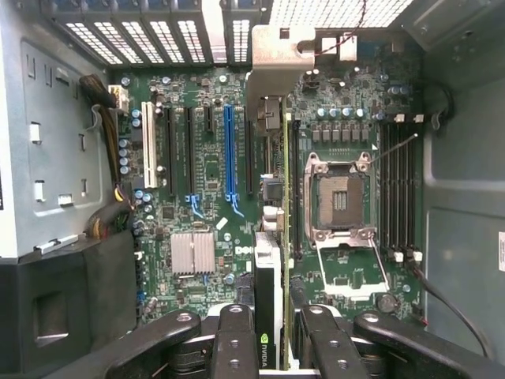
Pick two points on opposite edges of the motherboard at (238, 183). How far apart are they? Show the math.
Real size ≈ 30.7 cm
Edge pixels: (131, 186), (419, 180)
Size in the image = √((419 - 131)² + (186 - 180)²) = 288 px
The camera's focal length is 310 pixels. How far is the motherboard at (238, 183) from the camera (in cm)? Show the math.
Depth = focal length × real size / size in the image = 310 × 30.7 / 288 = 33.0 cm
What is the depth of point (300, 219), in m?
0.33
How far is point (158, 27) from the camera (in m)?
0.23
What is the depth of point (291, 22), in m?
0.27
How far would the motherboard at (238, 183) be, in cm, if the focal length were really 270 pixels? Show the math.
Depth = focal length × real size / size in the image = 270 × 30.7 / 288 = 28.8 cm
